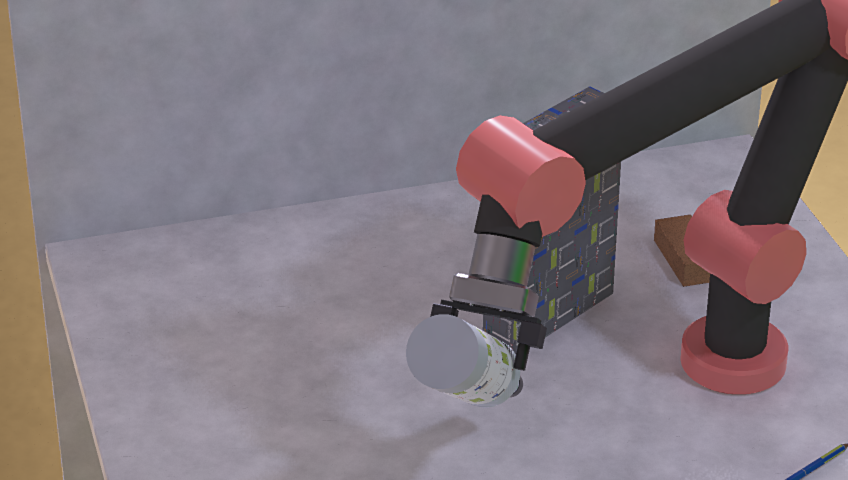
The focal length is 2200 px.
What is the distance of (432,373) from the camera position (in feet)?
7.288

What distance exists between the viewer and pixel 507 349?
2.360 metres

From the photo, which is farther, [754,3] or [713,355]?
[754,3]

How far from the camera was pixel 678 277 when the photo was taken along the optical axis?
2801 mm

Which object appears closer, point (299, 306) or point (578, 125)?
point (578, 125)

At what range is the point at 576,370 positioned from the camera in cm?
264.5

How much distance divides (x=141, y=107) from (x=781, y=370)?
0.866 meters

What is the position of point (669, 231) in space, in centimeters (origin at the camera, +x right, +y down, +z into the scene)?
(31.6, -1.1, 283.3)

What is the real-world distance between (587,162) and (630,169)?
65.8 cm

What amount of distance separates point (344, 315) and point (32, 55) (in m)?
0.500

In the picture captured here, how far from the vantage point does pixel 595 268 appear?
2721 millimetres

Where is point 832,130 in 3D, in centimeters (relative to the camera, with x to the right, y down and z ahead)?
(83.3, -22.3, 449.7)

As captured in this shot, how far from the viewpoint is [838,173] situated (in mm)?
4361

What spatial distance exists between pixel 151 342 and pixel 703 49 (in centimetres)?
77.2

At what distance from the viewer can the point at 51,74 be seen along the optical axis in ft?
8.977

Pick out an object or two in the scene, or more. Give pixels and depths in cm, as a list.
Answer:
- bottle (462, 361): 221.5 cm

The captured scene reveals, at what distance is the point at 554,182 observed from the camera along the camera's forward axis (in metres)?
2.348

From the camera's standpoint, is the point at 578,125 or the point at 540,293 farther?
the point at 540,293
